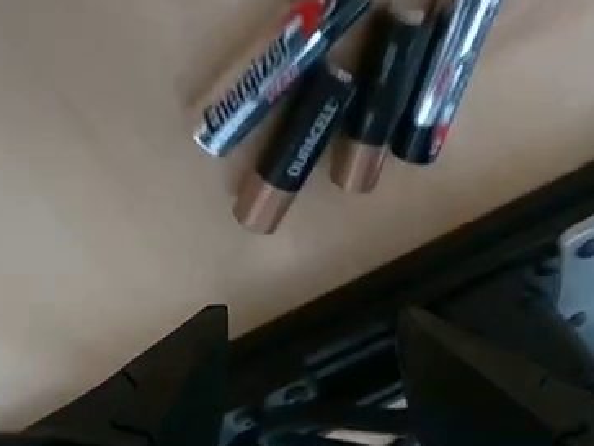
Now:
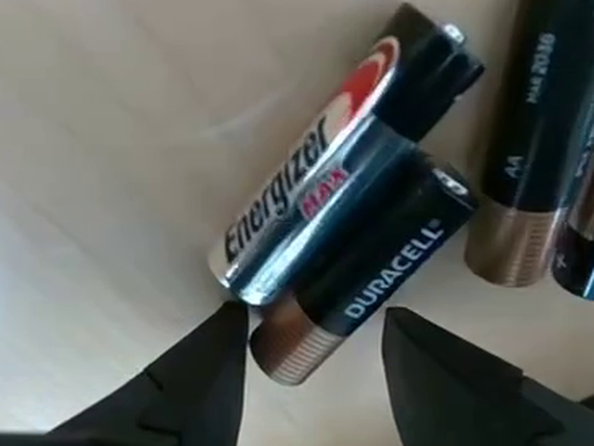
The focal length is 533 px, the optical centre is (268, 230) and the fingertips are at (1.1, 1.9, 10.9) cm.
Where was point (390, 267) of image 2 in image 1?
[310, 135]
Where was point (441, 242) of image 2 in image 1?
[336, 115]
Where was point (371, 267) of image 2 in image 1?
[298, 135]
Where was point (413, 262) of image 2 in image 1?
[323, 130]
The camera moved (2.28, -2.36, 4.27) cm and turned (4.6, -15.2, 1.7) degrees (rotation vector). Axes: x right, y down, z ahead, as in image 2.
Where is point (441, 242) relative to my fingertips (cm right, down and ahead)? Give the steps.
Match in image 1: (336, 115)
Lens distortion: small
With the camera's turn undone = (336, 115) rotated by (-4.6, 15.2, -1.7) degrees = (483, 149)
Disparity in y = 149 - 242 = -93 px
Pixels from centre = 149 - 230 = -81 px
Depth = (focal length · move down - pixels from centre · move ahead) / disparity = (533 · (-2.36) - (-81) · 4.27) / (-93) = (-1257.88 - (-345.87)) / (-93) = -912.01 / (-93) = 9.8 cm
Right of the camera = (x - centre x) · depth / focal length = (441 - 268) · 9.8 / 533 = 3.2 cm
Down from the camera = (y - centre y) · depth / focal length = (242 - 230) · 9.8 / 533 = 0.2 cm
Offset = (right, down, depth) - fingertips = (3.2, 0.2, 9.8) - (1.1, 1.9, 10.9) = (2.1, -1.7, -1.1) cm
Between the fingers? no
